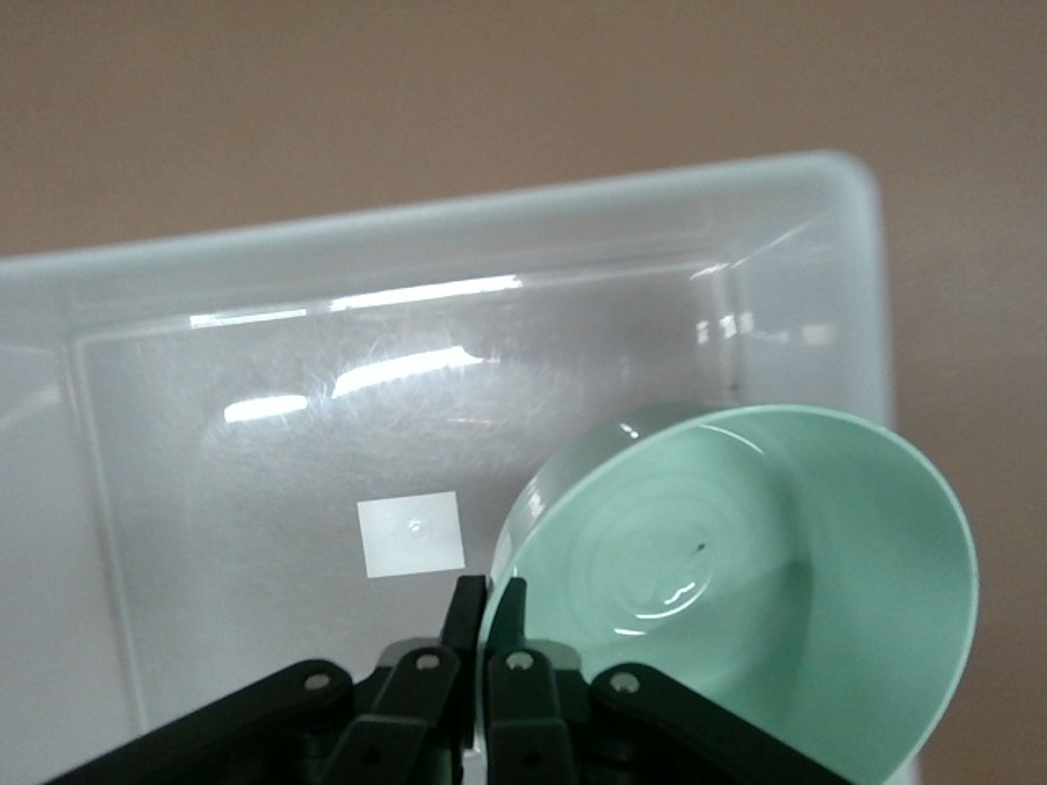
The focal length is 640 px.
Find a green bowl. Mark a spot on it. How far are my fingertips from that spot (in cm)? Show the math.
Where the fingertips would meet: pixel (488, 639), depth: about 16.4 cm
Green bowl: pixel (772, 555), depth: about 19.2 cm
Ahead = object depth - fingertip depth = 19.2 - 16.4 = 2.8 cm
Right of the fingertips: about 8.4 cm
Down from the fingertips: about -1.5 cm
Distance = sqrt(ahead^2 + right^2 + down^2) = sqrt(2.8^2 + 8.4^2 + (-1.5)^2) = 9.0 cm
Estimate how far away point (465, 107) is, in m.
0.28
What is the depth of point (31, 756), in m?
0.28
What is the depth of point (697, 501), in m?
0.19
